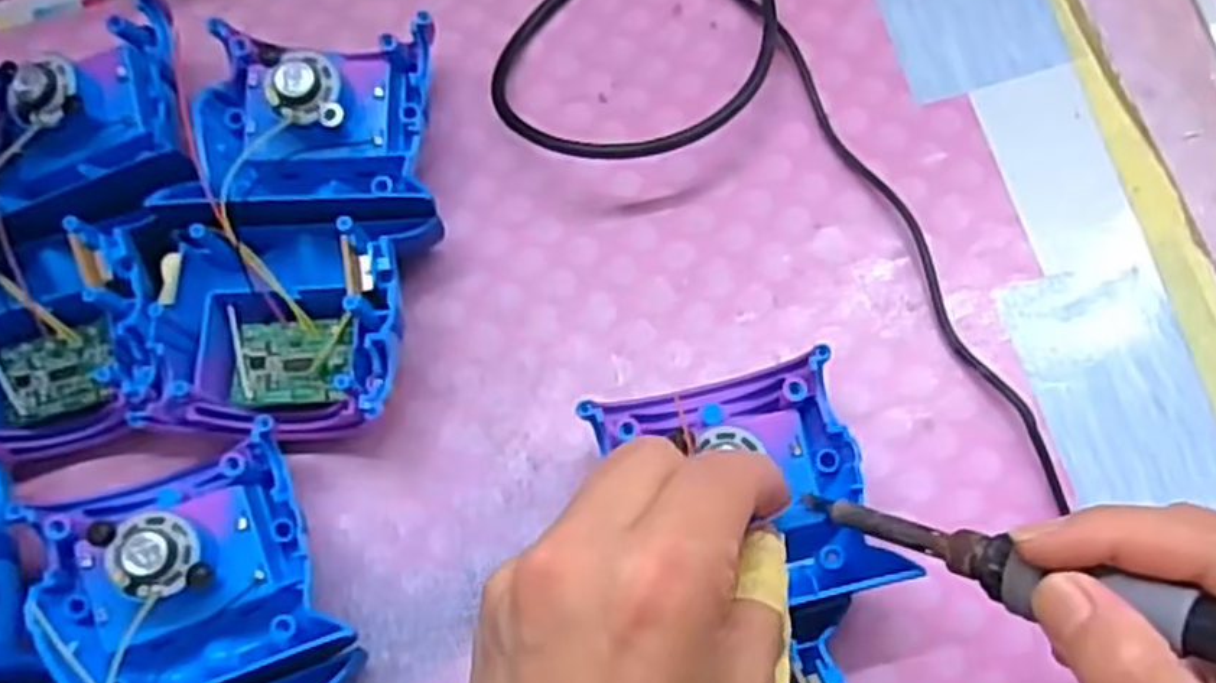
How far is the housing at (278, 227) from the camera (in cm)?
36.7
